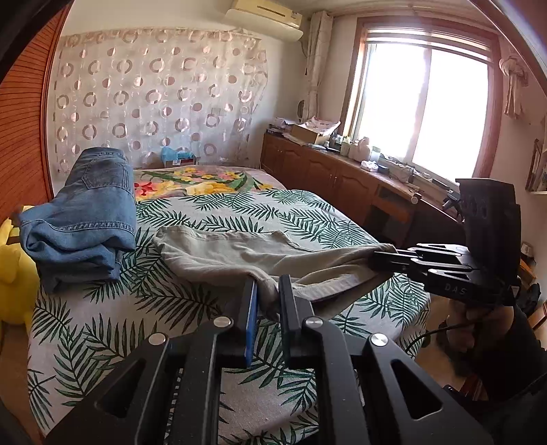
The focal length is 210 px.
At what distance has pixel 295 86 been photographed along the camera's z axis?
2.132 metres

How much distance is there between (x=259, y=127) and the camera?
2228mm

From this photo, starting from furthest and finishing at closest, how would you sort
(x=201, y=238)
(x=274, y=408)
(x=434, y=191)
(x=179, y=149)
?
(x=179, y=149) > (x=434, y=191) > (x=201, y=238) > (x=274, y=408)

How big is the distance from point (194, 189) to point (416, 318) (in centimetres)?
114.5

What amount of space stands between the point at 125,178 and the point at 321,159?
1630 millimetres

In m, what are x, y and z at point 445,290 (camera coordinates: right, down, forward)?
(0.107, 0.041, 0.095)

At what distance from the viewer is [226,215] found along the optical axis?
0.424m

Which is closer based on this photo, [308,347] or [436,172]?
[308,347]

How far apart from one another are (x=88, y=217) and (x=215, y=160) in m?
2.099

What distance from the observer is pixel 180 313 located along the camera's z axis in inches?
8.44

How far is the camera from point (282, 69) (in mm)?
1943

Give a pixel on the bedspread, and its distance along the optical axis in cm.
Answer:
(112,329), 16.4 cm

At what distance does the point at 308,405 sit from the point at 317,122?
89.70 inches

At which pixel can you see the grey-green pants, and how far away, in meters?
[239, 253], 0.225 meters

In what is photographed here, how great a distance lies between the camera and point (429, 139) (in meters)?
1.286

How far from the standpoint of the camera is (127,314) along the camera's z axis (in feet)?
0.619

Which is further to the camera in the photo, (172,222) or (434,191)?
(434,191)

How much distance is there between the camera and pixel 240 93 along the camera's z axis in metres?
1.892

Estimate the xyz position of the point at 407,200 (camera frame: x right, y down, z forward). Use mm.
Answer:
(851, -149, 1160)
